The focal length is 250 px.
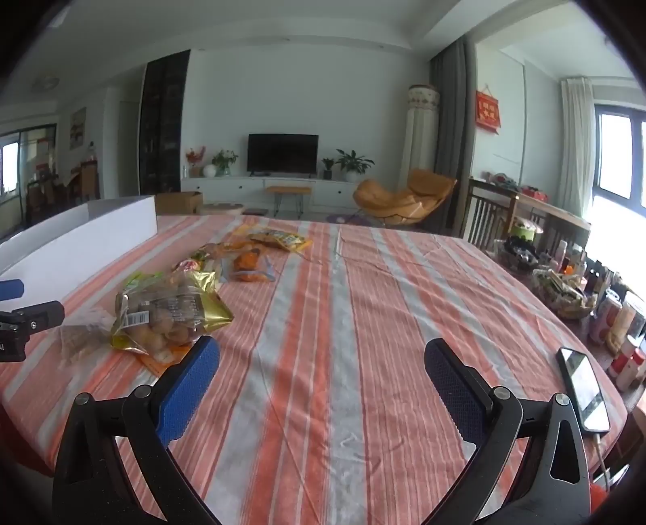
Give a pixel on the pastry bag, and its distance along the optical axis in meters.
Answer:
[162, 319], 0.188 meters

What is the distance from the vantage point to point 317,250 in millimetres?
501

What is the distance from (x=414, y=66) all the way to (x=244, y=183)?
8.750 feet

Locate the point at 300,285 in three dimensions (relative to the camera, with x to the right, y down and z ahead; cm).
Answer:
(-2.9, 2.7, 37.5)

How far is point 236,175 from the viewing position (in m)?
2.88

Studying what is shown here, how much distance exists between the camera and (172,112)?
2.39 m

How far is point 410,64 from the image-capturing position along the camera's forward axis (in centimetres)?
220.9

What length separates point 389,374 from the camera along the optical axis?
225 mm

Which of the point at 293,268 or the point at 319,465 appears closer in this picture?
the point at 319,465

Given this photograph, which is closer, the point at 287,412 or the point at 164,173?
the point at 287,412

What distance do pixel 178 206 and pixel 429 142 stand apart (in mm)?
2992

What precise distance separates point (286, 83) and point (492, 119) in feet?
7.72

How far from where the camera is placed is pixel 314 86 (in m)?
2.43

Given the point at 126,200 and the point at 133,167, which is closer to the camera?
the point at 126,200

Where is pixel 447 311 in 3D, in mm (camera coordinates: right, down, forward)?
(187, 66, 328)

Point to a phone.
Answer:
(584,390)

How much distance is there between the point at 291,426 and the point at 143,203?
568 mm

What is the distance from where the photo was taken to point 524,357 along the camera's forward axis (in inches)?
9.02

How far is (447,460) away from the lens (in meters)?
0.13
